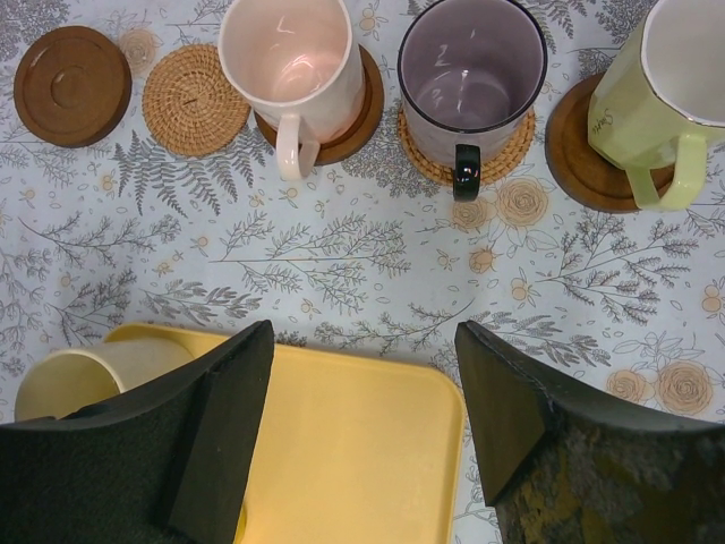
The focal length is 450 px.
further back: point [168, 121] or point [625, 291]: Point [168, 121]
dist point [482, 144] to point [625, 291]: 165 millimeters
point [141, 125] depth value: 393 millimeters
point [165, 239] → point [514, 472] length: 363 millimeters
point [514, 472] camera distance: 93 millimeters
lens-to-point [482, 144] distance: 277 millimeters
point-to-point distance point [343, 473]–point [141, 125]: 347 millimeters
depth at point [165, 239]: 383 millimeters
